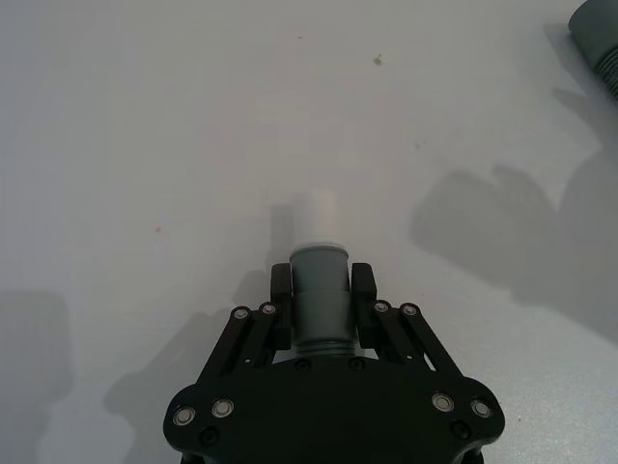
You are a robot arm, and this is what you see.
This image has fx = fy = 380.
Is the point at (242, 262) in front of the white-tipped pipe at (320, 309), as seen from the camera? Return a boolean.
False
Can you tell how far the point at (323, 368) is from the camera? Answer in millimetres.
110 millimetres.
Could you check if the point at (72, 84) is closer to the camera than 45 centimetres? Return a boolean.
True
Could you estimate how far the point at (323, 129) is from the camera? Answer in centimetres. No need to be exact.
23 centimetres.
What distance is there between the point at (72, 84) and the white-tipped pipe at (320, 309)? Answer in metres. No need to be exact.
0.21 metres.
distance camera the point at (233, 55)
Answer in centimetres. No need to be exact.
25 centimetres.
